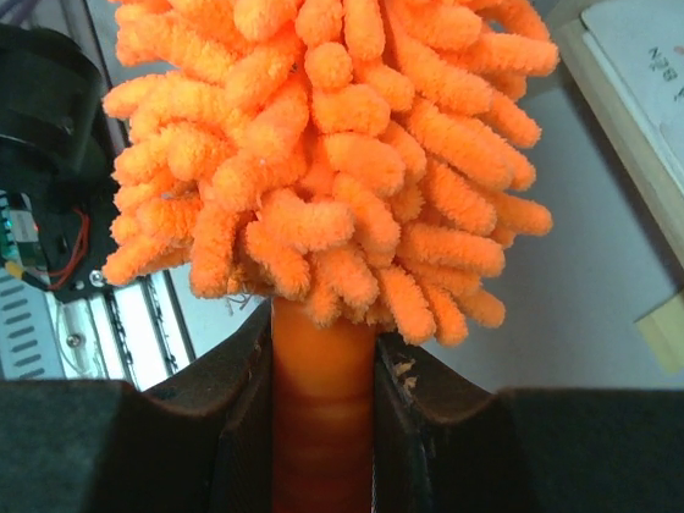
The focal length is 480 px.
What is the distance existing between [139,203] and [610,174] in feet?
1.529

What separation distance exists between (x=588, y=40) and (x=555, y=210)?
0.157 meters

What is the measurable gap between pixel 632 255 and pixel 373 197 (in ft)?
1.417

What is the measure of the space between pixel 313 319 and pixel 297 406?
2.2 cm

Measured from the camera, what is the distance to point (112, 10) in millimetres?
429

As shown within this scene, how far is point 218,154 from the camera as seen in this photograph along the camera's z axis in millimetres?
84

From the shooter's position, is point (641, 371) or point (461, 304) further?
point (641, 371)

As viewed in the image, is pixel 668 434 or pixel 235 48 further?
pixel 235 48

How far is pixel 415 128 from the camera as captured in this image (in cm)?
9.1

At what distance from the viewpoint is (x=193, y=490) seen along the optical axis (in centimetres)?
5.6

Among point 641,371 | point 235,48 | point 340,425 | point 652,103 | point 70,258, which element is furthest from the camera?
point 641,371

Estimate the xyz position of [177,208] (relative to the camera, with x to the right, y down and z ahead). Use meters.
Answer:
(-0.031, -0.009, 0.090)

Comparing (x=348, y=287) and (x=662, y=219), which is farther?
(x=662, y=219)

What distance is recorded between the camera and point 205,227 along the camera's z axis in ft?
0.287

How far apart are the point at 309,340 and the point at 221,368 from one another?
0.066 ft

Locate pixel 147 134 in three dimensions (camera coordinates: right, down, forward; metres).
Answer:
(-0.037, -0.023, 0.090)

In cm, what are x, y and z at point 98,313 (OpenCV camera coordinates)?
(-18.8, 4.4, 36.7)

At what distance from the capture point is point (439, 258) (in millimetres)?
98

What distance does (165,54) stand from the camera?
8.6cm

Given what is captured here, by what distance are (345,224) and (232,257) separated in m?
0.024

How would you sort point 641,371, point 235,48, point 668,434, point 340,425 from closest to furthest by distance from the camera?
point 668,434 < point 235,48 < point 340,425 < point 641,371

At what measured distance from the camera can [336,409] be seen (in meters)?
0.106

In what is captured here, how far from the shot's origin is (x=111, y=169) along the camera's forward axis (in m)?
0.386
